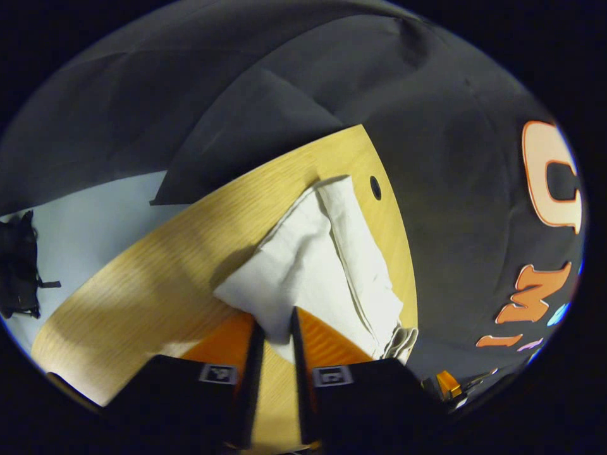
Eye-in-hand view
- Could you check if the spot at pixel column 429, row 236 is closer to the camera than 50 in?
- Yes.
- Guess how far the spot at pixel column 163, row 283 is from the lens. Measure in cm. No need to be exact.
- About 9 cm.
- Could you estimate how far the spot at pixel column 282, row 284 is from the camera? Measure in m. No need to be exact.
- About 0.14 m.
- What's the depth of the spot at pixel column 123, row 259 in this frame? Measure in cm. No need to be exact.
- About 8 cm.
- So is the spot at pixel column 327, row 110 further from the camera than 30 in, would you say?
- No.
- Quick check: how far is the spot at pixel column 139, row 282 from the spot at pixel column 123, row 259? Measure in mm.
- About 18 mm.
